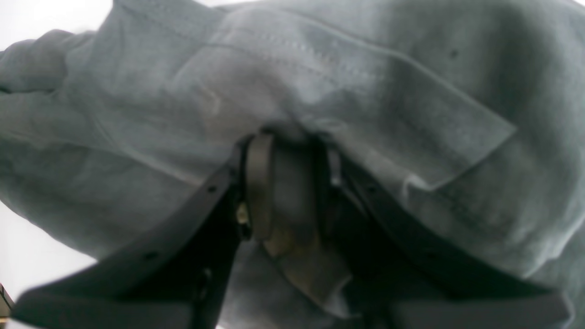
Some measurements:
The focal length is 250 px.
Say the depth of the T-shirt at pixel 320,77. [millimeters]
95 millimeters
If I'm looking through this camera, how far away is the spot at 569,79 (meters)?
0.088 meters
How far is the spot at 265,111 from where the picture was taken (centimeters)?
9.9 centimeters
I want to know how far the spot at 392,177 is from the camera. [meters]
0.099 meters
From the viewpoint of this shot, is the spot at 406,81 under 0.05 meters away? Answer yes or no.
no
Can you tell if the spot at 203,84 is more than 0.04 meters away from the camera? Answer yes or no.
yes
